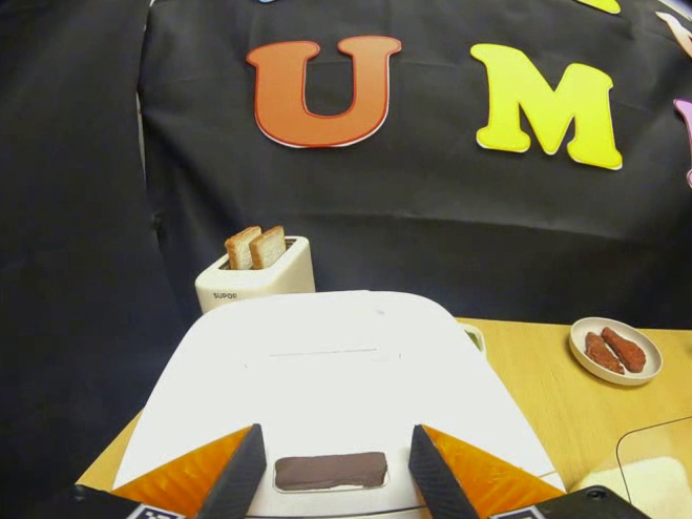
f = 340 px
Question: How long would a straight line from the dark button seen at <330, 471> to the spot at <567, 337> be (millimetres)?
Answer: 615 mm.

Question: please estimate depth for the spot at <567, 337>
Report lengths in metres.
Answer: 0.549 m.

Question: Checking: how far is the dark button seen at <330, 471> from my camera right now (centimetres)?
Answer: 13.7 cm.

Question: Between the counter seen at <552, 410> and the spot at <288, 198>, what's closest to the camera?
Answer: The counter seen at <552, 410>.

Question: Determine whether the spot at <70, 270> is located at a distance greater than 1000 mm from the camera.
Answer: Nope.

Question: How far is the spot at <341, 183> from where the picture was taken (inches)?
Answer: 27.1 in.

